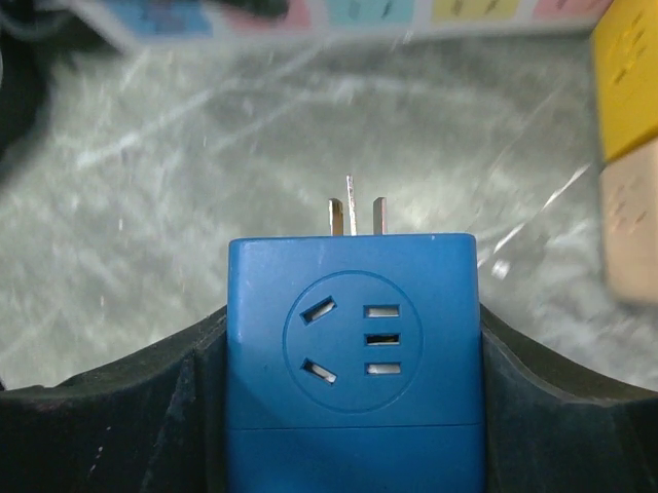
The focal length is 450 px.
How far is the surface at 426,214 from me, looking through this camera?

21.5 centimeters

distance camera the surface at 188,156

25.6 centimeters

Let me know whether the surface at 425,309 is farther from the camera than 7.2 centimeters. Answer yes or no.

yes

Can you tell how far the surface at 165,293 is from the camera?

25.4 centimeters

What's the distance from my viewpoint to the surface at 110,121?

27.3 centimeters

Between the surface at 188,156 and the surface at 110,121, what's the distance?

5.7 centimeters

